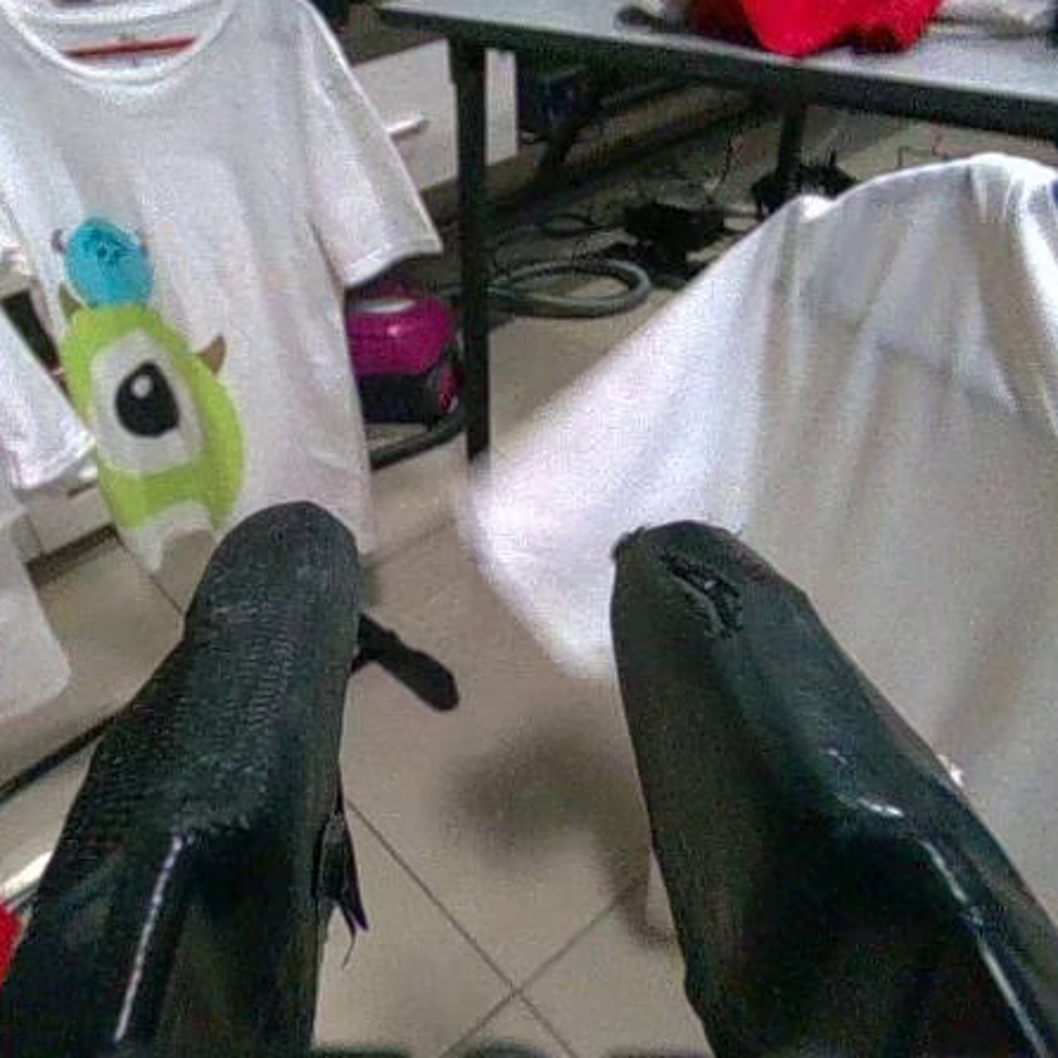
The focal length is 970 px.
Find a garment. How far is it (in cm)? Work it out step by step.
Position in the image: (193, 198)
Edge pixels: (50, 331), (387, 141)
Span in pixels = √((387 − 50)² + (331 − 141)²) = 387 px
Physical span ≈ 32.8 cm
Distance from the camera = focal length × physical span ÷ span in pixels = 970 × 32.8 ÷ 387 = 82.2 cm
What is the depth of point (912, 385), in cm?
34.3
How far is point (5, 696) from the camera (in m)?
0.779
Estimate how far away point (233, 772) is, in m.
0.060
